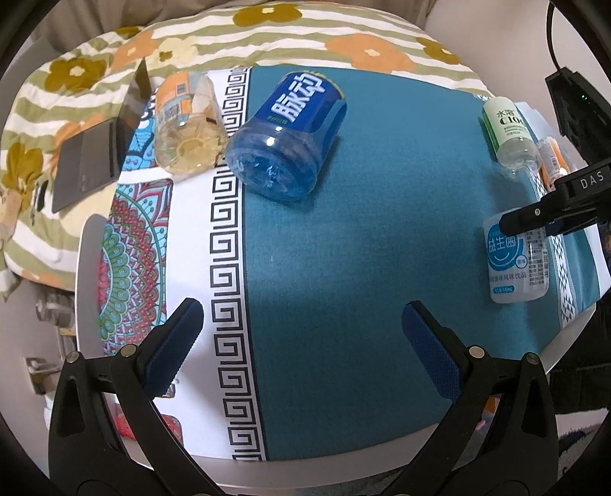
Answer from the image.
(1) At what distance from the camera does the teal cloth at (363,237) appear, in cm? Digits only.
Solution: 17.6
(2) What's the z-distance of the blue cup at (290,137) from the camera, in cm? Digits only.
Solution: 12.8
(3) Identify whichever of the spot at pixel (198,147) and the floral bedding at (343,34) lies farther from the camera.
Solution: floral bedding at (343,34)
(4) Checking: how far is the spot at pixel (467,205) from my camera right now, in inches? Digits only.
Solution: 7.6
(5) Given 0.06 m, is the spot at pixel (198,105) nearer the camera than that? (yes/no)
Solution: No.
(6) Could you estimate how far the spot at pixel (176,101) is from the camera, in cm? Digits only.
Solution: 13.6
